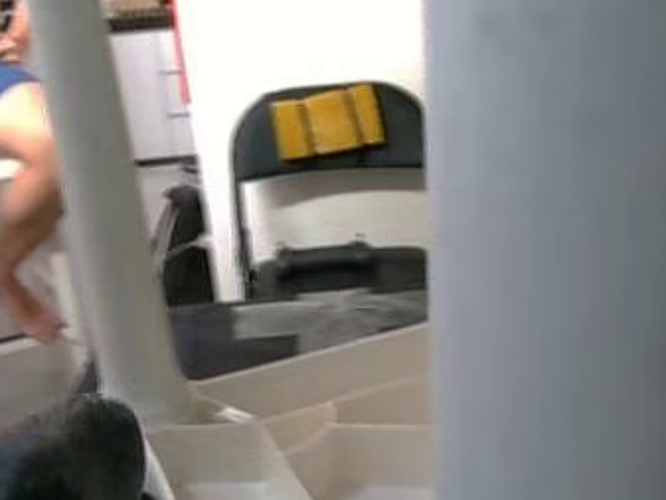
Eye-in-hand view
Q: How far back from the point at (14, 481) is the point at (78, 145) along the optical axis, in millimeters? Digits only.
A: 303
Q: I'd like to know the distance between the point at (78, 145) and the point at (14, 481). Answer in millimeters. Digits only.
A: 323
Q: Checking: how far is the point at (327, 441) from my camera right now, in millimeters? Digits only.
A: 361
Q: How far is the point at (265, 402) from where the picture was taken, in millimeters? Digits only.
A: 405
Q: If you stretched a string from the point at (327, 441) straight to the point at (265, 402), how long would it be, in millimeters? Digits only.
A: 55
